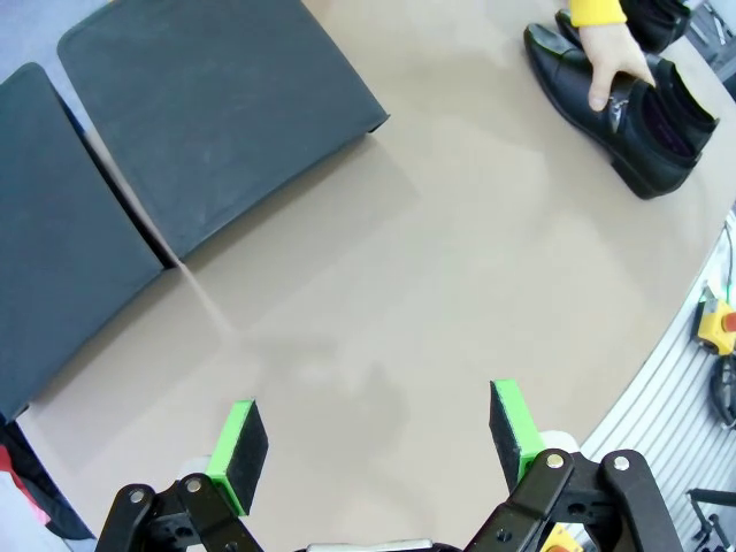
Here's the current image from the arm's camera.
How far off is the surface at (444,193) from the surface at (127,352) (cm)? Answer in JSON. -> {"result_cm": 34.3}
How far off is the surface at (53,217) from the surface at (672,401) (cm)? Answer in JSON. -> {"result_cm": 86.0}
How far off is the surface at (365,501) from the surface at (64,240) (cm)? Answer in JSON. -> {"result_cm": 34.4}
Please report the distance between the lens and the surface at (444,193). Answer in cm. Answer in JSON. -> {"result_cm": 40.7}
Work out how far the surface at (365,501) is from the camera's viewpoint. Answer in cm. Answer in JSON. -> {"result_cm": 34.6}
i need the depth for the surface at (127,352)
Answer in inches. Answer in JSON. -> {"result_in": 13.3}
